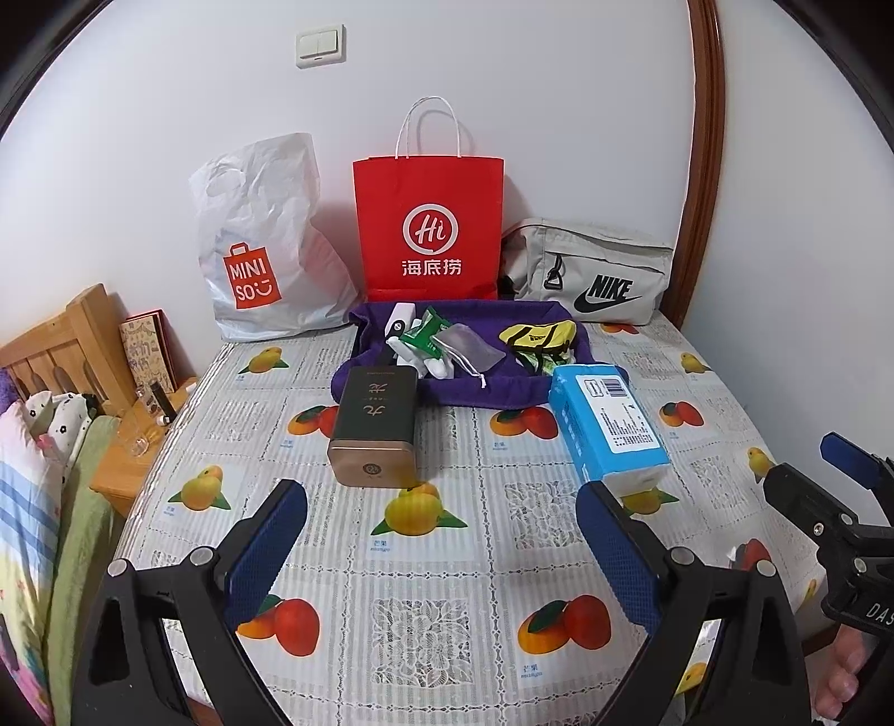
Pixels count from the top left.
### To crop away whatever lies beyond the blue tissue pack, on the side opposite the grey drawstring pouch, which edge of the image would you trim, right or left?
right

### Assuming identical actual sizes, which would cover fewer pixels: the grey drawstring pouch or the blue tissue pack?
the grey drawstring pouch

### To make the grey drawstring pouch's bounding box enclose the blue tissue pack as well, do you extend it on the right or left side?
right

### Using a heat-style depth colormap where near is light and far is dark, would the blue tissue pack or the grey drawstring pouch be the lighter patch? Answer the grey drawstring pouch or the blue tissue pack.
the blue tissue pack

